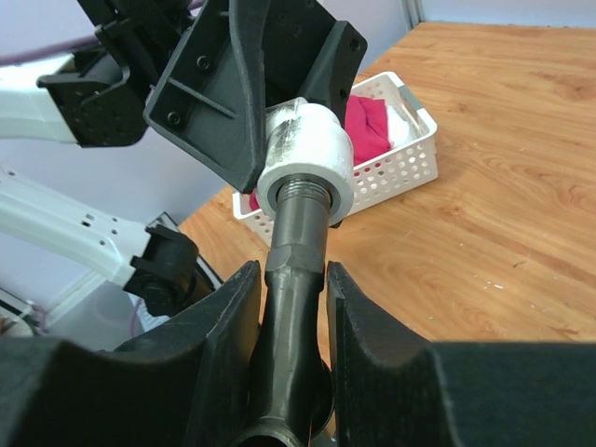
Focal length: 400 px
Prompt: How much depth separates the point at (226, 288) from the point at (121, 309)?
Response: about 54.5 cm

Prompt: How much depth separates the point at (117, 408) from the point at (122, 165)?
Response: about 68.0 cm

Prompt: Can you tell how far the point at (283, 155) is from the camera?
Response: about 14.6 cm

Prompt: Tell me the distance from the viewpoint to the point at (201, 364).
Response: about 6.5 cm

Prompt: What depth does the camera see the point at (560, 334) at?
Response: about 36.1 cm

Prompt: Measure the point at (121, 309) to the point at (560, 334), straight line.
Response: about 61.2 cm

